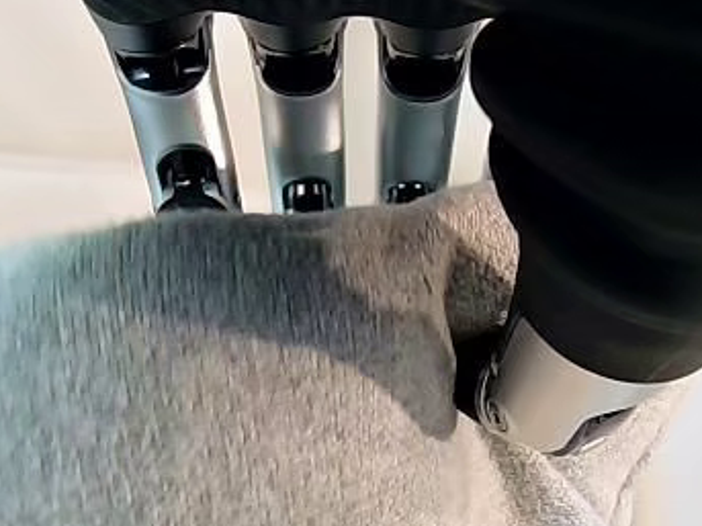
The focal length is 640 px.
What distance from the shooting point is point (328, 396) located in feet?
0.264

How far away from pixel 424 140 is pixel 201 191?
0.051 meters

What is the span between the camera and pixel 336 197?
17.0 cm

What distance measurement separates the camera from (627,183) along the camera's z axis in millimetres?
52

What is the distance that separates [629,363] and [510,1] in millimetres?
41

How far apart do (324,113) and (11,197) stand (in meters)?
0.305

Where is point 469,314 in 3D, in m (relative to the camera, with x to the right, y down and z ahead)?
(0.018, 0.008, 0.096)

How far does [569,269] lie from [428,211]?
3.9cm

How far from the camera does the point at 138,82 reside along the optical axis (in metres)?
0.132

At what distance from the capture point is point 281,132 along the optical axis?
152mm

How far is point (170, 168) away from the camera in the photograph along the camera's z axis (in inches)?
5.74

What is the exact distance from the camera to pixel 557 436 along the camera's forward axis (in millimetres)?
86

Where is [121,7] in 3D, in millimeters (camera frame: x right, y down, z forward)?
(-34, -37, 101)

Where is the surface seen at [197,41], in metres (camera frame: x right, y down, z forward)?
(-0.029, -0.041, 0.126)

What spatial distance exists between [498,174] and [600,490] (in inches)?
2.91

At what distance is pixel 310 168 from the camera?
16.1cm

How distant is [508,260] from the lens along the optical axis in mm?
96
